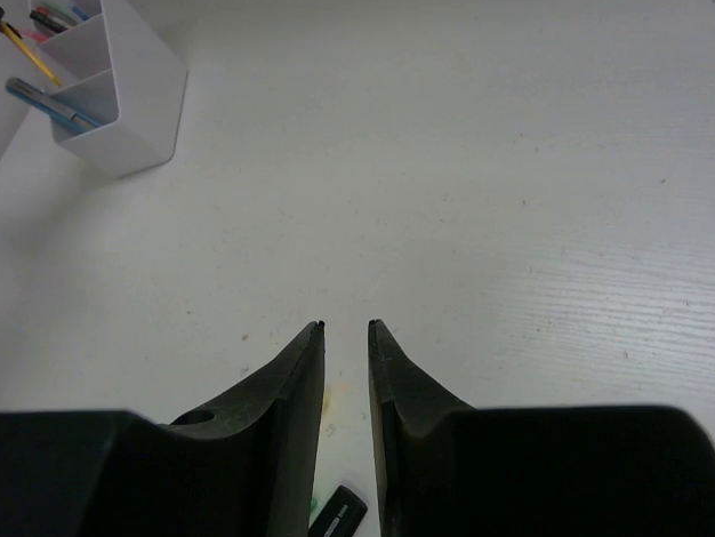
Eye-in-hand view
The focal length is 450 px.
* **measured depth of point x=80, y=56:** 47.3 cm.
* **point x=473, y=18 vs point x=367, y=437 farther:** Point x=473, y=18.
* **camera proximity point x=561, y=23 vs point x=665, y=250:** Point x=665, y=250.
